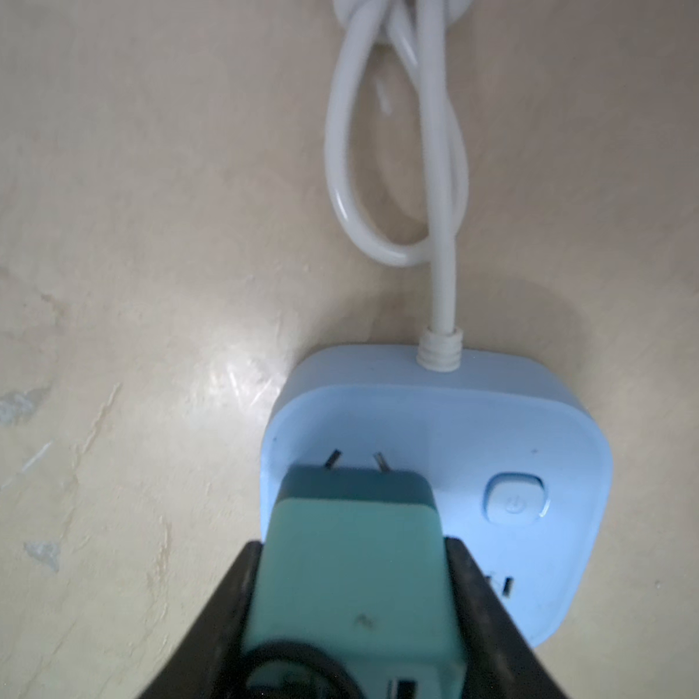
To be in the horizontal centre of the wrist-camera image, the power button would need to be nudged to the left.
Going from the power button at pixel x=515, y=491 to the white plastic charger block at pixel x=487, y=428 in camera left/right, up/down and forward/back terms: 0.009 m to the left, 0.017 m up and 0.005 m back.
